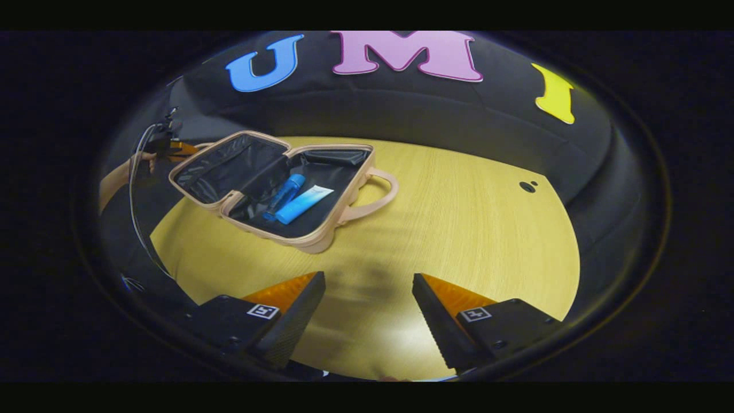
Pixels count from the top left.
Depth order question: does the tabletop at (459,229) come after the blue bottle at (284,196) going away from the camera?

Nope

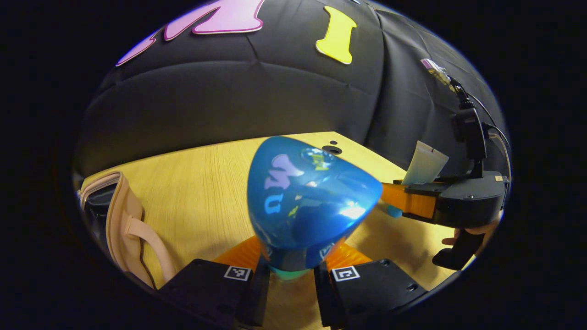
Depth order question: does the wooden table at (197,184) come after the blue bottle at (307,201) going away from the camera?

Yep

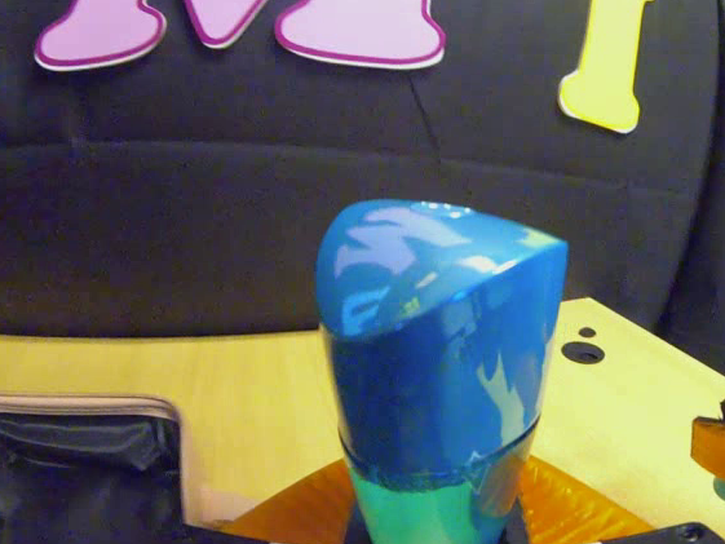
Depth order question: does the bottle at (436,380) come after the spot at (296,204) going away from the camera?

Nope

